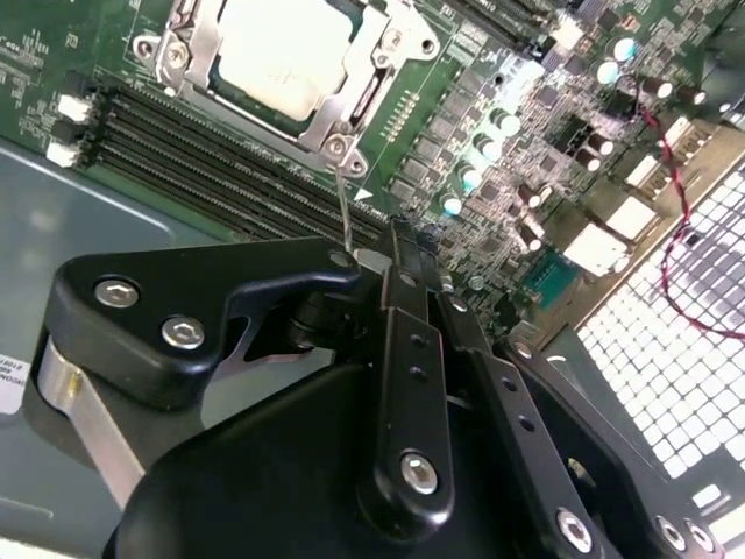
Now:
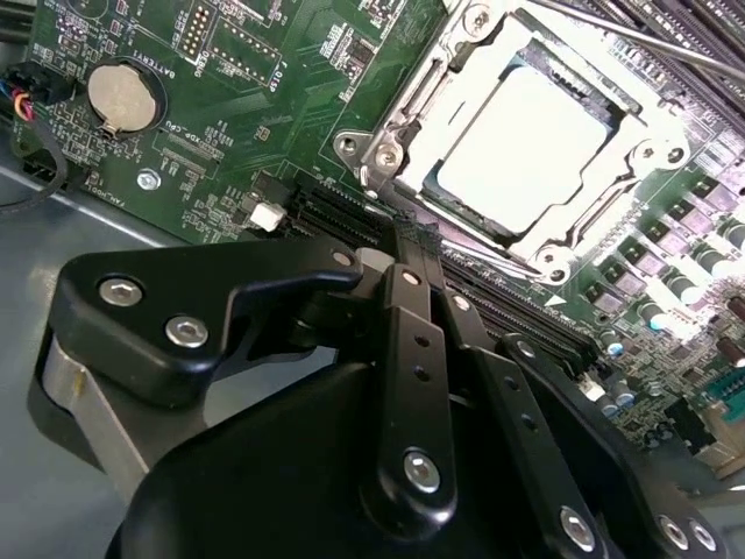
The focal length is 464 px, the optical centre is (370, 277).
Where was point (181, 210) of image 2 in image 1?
[16, 117]
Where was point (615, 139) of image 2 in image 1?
[362, 29]
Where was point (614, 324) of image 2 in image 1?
[422, 217]
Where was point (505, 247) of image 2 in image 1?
[296, 137]
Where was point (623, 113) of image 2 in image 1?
[363, 5]
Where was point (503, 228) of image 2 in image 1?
[288, 119]
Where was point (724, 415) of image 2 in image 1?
[540, 304]
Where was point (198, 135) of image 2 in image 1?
[17, 44]
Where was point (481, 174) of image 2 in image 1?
[255, 66]
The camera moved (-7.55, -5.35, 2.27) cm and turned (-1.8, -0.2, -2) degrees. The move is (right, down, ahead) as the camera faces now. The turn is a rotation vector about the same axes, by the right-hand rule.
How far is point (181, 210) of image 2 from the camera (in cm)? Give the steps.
Same point in image 1: (16, 117)
Lens distortion: small
Without the rotation = (16, 117) rotated by (1.8, 0.2, 2) degrees = (20, 89)
Shift in x = 20 − 181 = -161 px
Pixels from centre = 20 − 370 = -350 px
Depth = (focal length × move right − pixels from centre × move ahead) / shift = (464 × (-7.55) − (-350) × 2.27) / (-161) = (-3503.2 − (-794.5)) / (-161) = -2708.7 / (-161) = 16.8 cm
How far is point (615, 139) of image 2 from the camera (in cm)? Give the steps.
Same point in image 1: (362, 29)
Lens distortion: small
Without the rotation = (362, 29) rotated by (1.8, 0.2, 2) degrees = (373, 10)
Shift in x = 373 − 615 = -242 px
Pixels from centre = 373 − 370 = 3 px
Depth = (focal length × move right − pixels from centre × move ahead) / shift = (464 × (-7.55) − 3 × 2.27) / (-242) = (-3503.2 − 6.81) / (-242) = -3510.01 / (-242) = 14.5 cm
